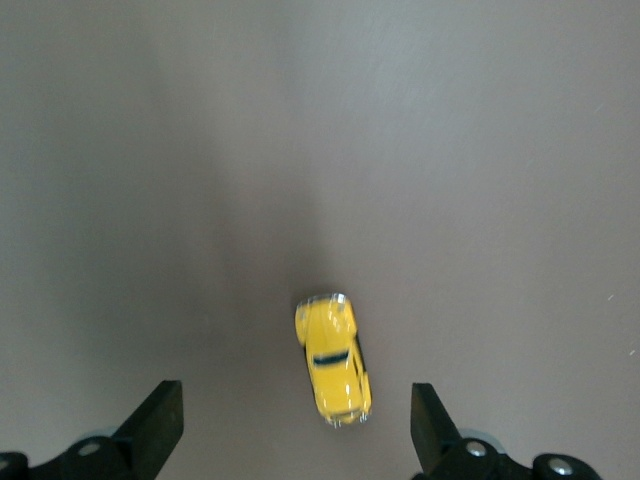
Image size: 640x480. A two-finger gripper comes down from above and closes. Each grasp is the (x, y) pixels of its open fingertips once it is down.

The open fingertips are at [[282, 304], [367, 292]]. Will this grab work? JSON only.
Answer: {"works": false, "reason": "off_balance"}

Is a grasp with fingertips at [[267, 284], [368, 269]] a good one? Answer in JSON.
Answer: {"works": false, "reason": "misses"}

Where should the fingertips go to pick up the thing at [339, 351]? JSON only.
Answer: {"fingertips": [[297, 363], [374, 346]]}

